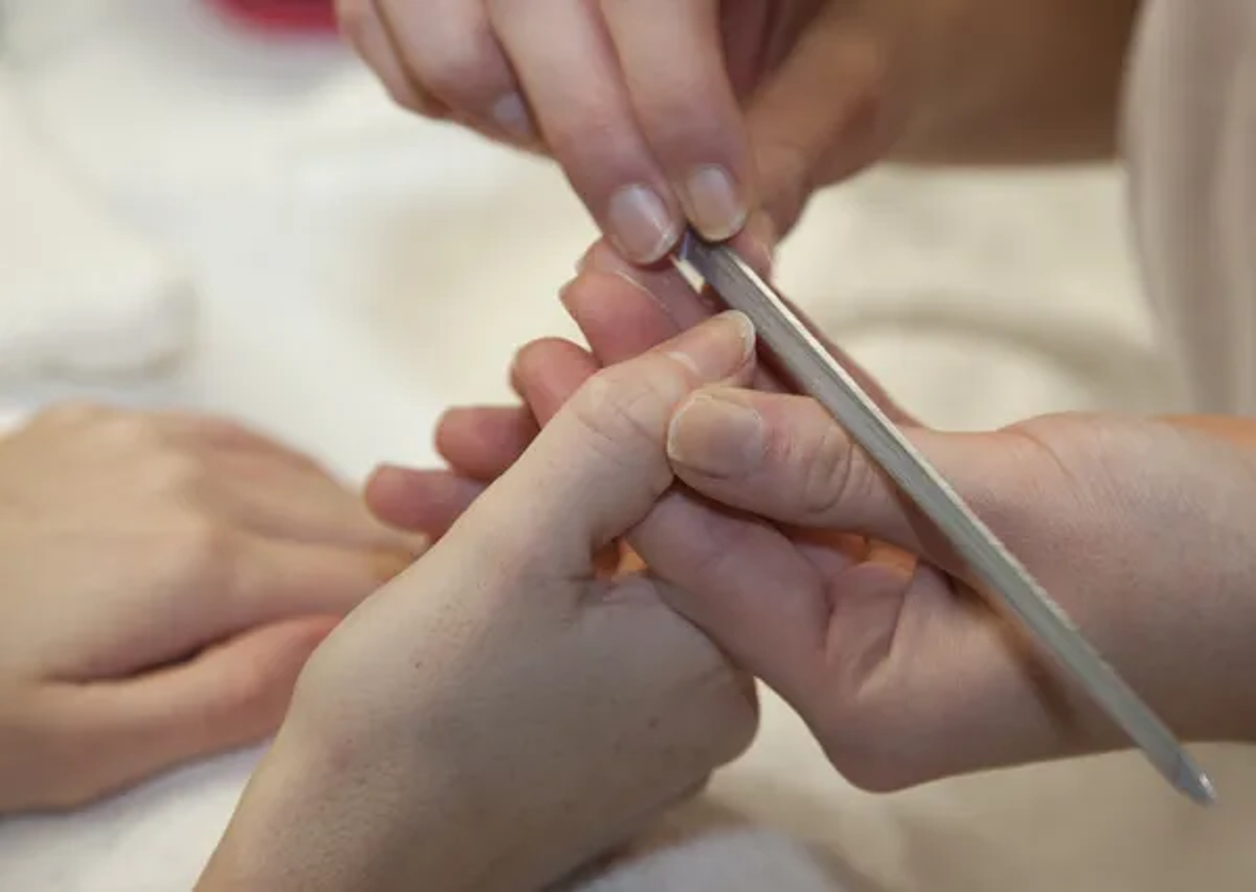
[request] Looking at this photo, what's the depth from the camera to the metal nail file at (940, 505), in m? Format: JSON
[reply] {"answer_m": 0.405}
